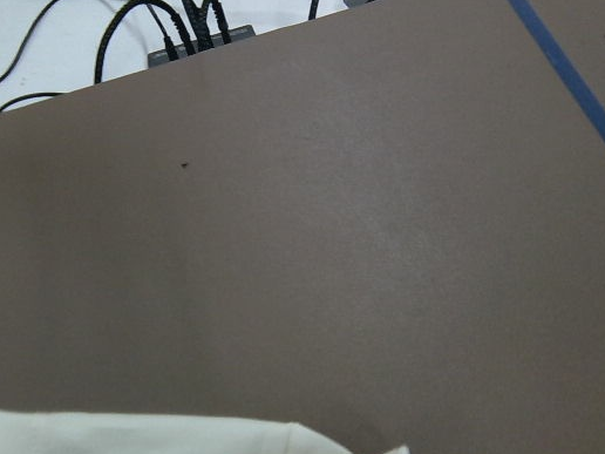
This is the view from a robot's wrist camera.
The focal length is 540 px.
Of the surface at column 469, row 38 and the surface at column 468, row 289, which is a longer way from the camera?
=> surface at column 469, row 38
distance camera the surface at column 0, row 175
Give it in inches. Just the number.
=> 12.0
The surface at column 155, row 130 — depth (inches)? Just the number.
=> 12.3
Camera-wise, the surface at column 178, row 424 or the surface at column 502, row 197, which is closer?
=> surface at column 178, row 424
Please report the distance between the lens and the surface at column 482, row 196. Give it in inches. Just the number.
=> 10.8
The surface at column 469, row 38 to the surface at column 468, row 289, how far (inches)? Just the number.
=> 6.2
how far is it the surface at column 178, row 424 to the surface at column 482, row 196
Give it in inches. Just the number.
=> 7.1
